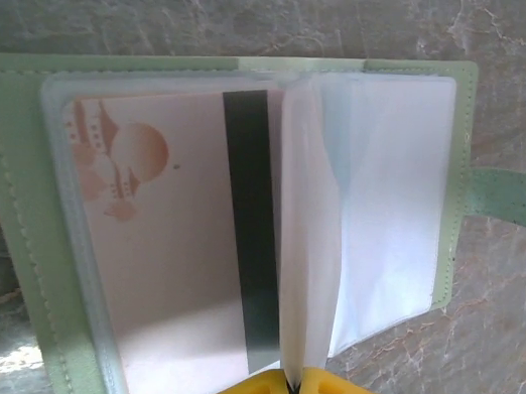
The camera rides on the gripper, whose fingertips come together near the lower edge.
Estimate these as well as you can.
L/R of the whitish card at (162, 251) w.r.t. gripper	left
the card holder at (11, 251) lateral offset from jaws	left 0.064m
fingertip plane to the card holder at (11, 251)	0.009m
remaining end effector advance to the whitish card at (162, 251)	0.020m
